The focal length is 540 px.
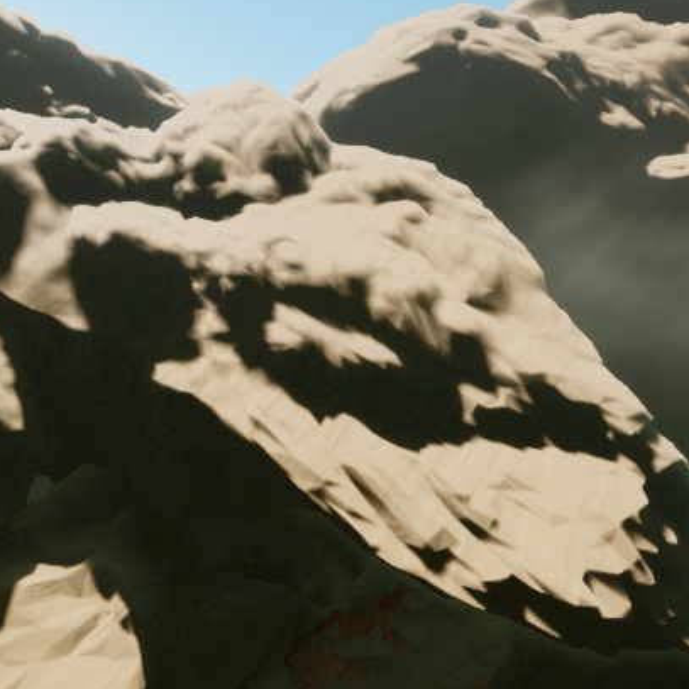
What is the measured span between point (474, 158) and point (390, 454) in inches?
2245

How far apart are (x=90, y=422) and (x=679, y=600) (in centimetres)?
2397

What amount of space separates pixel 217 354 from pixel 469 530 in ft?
39.7

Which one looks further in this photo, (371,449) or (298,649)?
(298,649)

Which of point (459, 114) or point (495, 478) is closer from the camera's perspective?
point (495, 478)

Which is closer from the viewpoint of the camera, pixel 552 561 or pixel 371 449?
pixel 552 561

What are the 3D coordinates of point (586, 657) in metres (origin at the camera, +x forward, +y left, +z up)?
(25.82, -11.37, -14.94)

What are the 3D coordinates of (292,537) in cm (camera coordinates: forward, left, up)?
(2210, 226, -819)

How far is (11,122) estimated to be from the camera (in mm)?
36155

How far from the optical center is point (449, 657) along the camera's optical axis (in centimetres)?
3566

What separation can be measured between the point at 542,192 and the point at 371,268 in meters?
50.8

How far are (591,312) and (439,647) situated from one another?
41138mm

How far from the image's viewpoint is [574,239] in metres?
65.9

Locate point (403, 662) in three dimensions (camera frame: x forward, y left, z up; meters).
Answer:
(33.16, -3.69, -20.23)

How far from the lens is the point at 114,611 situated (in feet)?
60.0

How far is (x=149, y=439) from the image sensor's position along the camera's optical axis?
24.3 metres

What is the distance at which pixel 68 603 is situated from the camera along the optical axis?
17.8m

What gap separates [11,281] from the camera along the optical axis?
23.2 m

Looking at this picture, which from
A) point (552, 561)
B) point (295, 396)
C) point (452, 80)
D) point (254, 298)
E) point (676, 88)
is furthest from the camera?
point (676, 88)

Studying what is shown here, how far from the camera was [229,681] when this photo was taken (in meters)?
20.4

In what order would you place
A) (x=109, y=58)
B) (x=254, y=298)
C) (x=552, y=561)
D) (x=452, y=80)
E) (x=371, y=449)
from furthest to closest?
1. (x=452, y=80)
2. (x=109, y=58)
3. (x=254, y=298)
4. (x=371, y=449)
5. (x=552, y=561)

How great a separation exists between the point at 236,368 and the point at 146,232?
822 cm

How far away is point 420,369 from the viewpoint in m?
21.3
